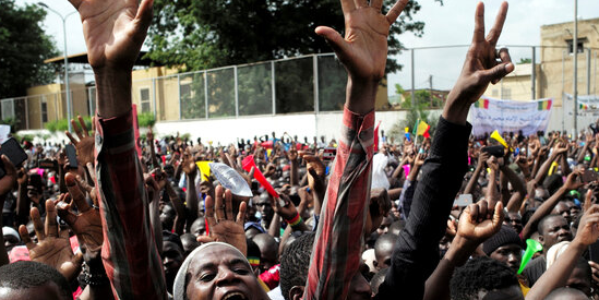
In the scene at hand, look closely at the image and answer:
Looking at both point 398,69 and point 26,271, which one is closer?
point 26,271

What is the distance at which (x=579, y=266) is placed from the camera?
3.56 metres

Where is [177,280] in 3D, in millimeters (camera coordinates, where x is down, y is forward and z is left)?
(499, 2443, 464)

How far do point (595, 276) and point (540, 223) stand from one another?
6.35 feet

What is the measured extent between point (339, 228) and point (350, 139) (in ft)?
0.96

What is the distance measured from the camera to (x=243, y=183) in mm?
4902

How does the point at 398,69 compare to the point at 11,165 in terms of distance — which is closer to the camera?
the point at 11,165

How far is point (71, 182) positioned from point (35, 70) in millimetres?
49623

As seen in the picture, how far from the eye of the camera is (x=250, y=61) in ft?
88.6

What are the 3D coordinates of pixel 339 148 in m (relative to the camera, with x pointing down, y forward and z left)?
(0.00, 2.11, -0.14)

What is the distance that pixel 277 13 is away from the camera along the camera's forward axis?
27912 mm

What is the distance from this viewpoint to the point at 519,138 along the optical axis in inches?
677

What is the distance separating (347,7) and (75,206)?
145 centimetres

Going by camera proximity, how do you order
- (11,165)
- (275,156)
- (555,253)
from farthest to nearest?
1. (275,156)
2. (555,253)
3. (11,165)

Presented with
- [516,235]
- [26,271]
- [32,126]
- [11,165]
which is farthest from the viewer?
[32,126]

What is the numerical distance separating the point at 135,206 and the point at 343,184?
25.4 inches

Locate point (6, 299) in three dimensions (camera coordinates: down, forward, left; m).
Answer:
(0.50, 2.19, 0.99)

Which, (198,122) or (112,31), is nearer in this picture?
(112,31)

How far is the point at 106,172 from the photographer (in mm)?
1790

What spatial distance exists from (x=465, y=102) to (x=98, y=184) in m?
1.20

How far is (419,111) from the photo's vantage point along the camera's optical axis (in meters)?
21.1

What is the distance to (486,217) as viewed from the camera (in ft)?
7.45

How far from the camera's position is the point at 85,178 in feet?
14.4
